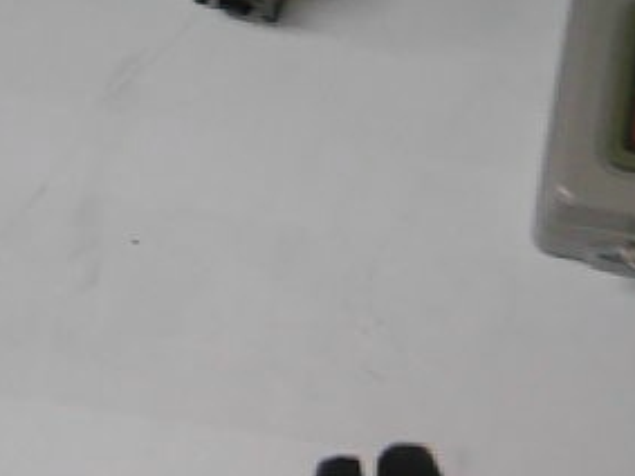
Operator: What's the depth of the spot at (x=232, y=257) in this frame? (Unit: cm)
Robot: around 35.1 centimetres
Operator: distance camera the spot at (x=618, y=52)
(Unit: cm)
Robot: around 31.0 centimetres
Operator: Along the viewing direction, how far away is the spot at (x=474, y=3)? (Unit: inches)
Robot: around 14.7 inches
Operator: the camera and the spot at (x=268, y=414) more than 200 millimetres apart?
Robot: yep
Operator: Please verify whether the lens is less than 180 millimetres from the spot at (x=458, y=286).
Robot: nope
